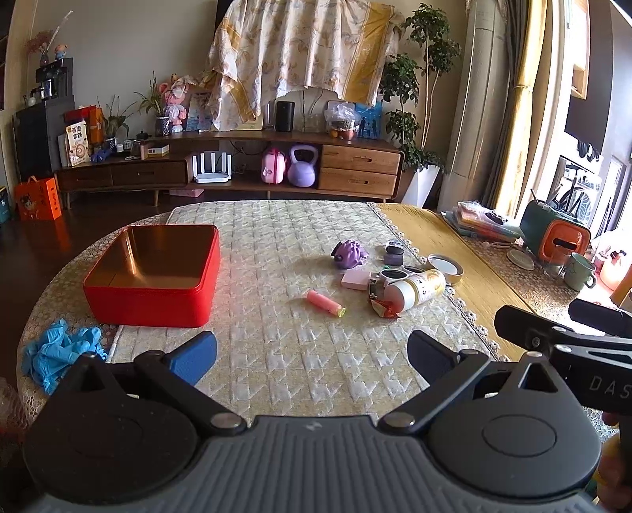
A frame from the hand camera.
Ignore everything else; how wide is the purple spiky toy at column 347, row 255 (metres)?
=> 0.05 metres wide.
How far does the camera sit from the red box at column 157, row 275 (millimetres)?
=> The depth is 462 millimetres.
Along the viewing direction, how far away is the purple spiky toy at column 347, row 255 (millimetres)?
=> Somewhere near 492 millimetres.
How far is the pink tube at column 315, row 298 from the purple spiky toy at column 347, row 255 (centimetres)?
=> My estimate is 11 centimetres.
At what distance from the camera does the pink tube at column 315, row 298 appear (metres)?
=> It's 0.42 metres away.
